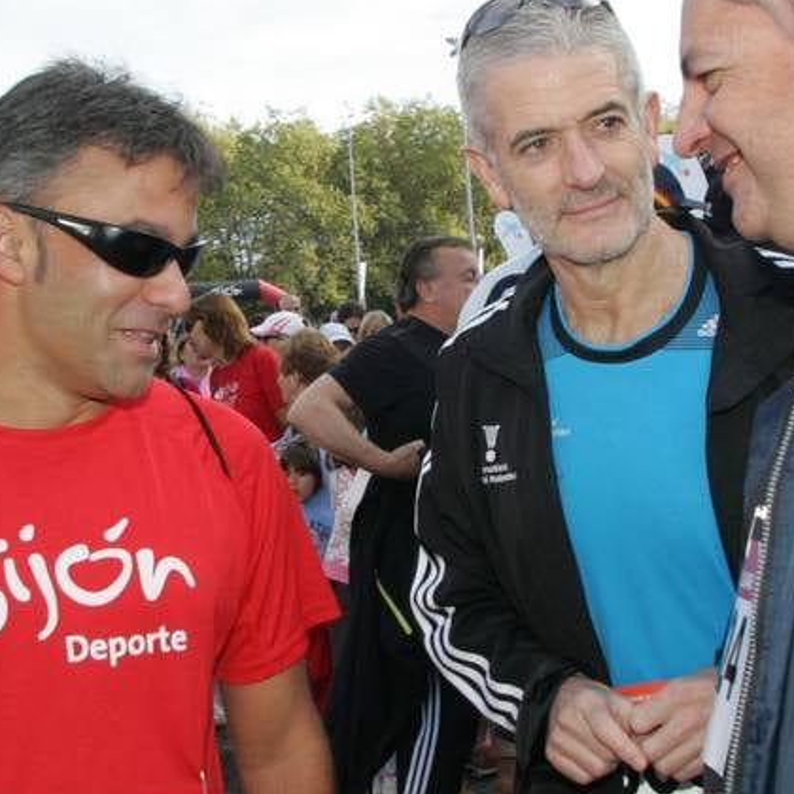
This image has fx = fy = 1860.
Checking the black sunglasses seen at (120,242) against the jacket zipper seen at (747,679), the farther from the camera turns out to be the black sunglasses.
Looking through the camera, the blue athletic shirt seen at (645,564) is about 164 centimeters away.
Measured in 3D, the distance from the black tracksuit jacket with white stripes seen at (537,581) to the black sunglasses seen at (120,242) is 48 centimeters.
